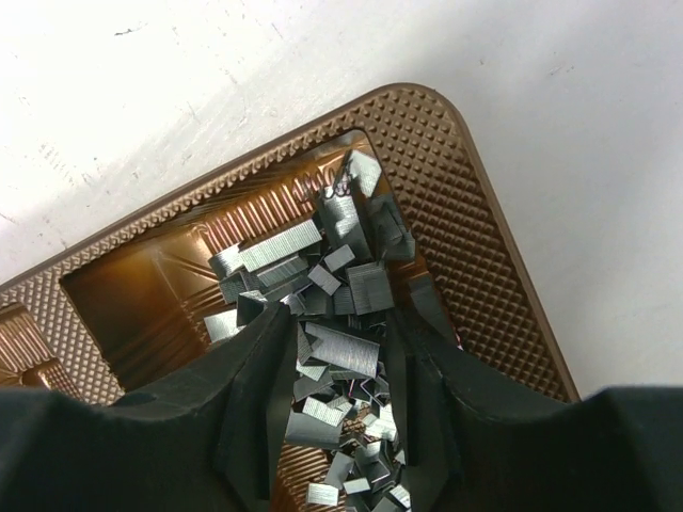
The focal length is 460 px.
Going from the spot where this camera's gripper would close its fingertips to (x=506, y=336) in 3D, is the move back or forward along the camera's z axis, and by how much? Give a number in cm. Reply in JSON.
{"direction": "back", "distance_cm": 3.4}

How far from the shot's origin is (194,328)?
0.174 meters

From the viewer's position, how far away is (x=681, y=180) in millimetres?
137

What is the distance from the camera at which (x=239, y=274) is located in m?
0.160

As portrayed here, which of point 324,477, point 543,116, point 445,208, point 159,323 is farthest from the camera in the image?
point 324,477

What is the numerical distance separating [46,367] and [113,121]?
109mm

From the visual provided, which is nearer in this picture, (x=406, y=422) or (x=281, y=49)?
(x=406, y=422)

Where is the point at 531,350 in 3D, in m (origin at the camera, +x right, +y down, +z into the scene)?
(0.048, 0.024, 0.114)

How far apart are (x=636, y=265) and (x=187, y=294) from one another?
0.506ft

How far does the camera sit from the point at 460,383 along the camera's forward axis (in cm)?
8.2

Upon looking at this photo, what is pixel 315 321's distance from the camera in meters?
0.155

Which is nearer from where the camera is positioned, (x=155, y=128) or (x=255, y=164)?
(x=255, y=164)

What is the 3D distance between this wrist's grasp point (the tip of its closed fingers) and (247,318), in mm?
35

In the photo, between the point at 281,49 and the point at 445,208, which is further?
the point at 281,49

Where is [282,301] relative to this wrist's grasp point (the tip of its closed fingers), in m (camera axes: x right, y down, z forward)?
(-0.019, -0.003, 0.007)

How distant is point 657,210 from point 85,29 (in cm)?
19.6

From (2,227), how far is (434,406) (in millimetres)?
189

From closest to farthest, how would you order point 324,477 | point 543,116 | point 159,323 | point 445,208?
point 445,208 < point 543,116 < point 159,323 < point 324,477

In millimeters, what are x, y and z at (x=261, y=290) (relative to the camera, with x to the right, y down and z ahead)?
(-27, 12, 158)

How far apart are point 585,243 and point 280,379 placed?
0.341 ft

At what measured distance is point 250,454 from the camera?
0.284ft

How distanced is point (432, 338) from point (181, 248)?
101 millimetres

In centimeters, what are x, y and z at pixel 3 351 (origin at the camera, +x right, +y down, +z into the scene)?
(-14.3, 4.0, 19.6)

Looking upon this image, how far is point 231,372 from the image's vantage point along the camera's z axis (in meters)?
0.088

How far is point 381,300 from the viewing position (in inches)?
5.85

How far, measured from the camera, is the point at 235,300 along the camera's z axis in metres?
0.164

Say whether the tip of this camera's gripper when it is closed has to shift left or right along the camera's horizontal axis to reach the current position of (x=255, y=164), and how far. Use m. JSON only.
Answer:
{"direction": "left", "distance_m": 0.020}
